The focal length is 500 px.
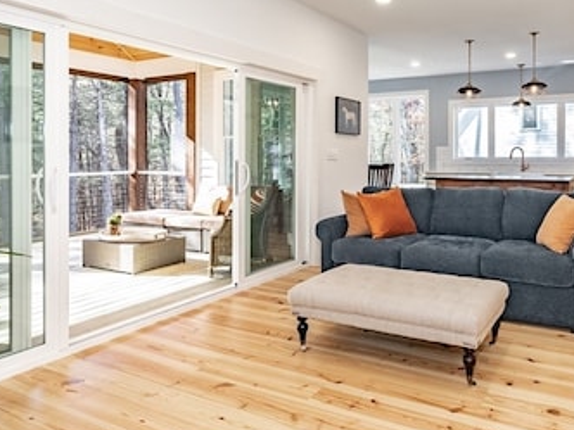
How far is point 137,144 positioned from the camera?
7.73m

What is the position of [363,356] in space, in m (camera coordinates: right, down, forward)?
(0.47, 0.83, 3.00)

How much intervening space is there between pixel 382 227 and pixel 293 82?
182cm

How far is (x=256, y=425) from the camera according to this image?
2367mm

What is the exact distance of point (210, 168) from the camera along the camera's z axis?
6.98 m

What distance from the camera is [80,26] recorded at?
3.13 metres

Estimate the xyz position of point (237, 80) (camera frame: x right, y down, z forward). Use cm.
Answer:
(-40, -118, 437)

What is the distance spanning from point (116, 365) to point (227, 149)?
3.76 metres

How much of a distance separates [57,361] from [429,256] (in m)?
2.43

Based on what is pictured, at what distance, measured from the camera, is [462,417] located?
225 centimetres

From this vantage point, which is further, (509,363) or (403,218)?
(403,218)

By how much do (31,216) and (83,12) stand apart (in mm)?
1192

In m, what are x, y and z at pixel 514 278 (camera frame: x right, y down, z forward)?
(1.59, 0.46, 3.30)

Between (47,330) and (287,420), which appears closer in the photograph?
(287,420)

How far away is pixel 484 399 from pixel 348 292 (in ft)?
3.03

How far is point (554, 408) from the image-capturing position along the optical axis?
2.23 metres

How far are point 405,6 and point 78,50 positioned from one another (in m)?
4.42

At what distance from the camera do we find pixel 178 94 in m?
7.28

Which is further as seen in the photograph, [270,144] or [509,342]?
[270,144]

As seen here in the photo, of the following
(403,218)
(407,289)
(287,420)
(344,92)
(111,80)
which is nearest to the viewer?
(287,420)

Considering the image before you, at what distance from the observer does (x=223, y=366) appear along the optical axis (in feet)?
9.90

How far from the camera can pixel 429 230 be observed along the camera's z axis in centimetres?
437

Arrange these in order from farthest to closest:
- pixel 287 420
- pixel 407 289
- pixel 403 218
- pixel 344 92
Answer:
1. pixel 344 92
2. pixel 403 218
3. pixel 407 289
4. pixel 287 420
